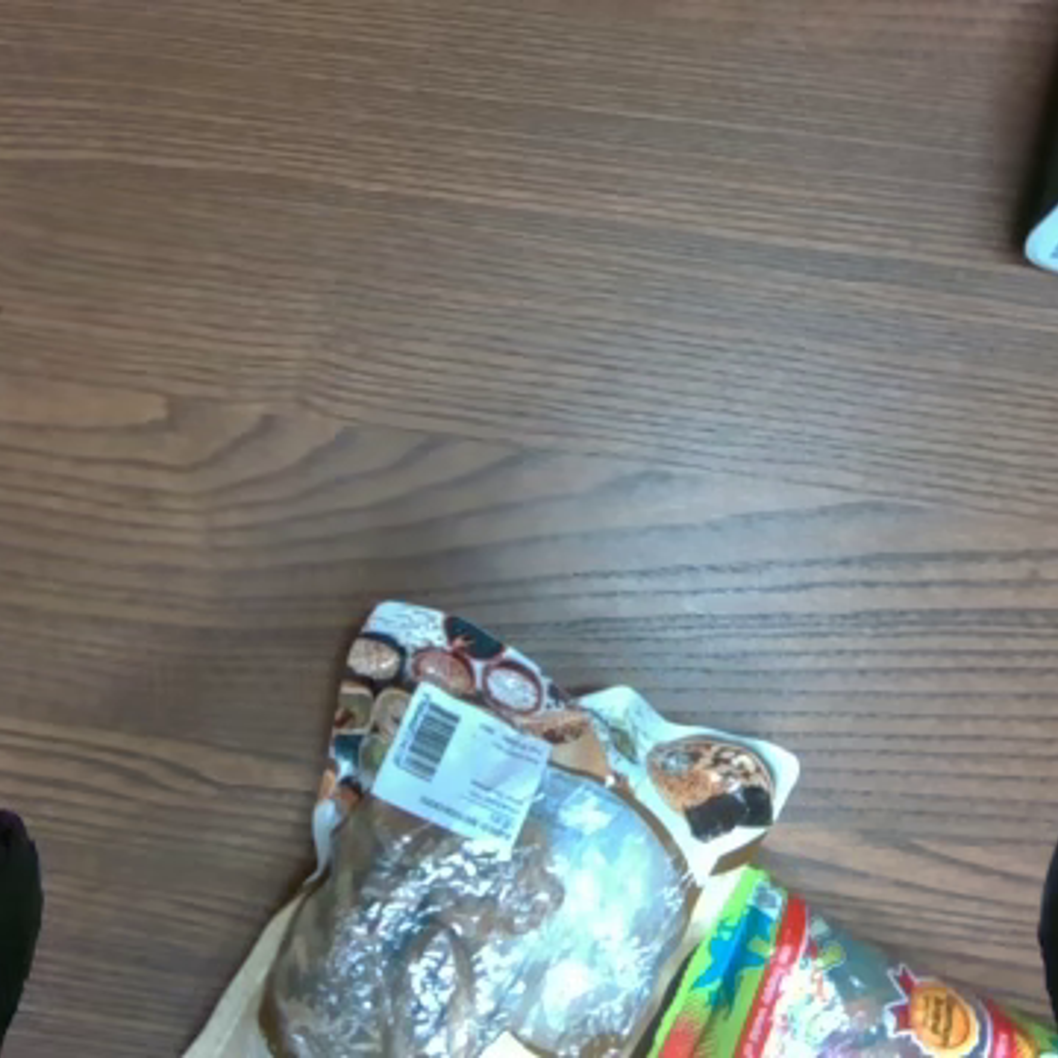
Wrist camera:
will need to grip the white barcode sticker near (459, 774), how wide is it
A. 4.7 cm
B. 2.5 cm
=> A. 4.7 cm
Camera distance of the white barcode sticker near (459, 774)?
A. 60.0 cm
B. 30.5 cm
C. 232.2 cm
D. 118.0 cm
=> B. 30.5 cm
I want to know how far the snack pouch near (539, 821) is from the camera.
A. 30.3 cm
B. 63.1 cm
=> A. 30.3 cm
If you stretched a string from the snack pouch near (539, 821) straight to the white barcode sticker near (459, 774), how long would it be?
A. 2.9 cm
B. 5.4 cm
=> A. 2.9 cm
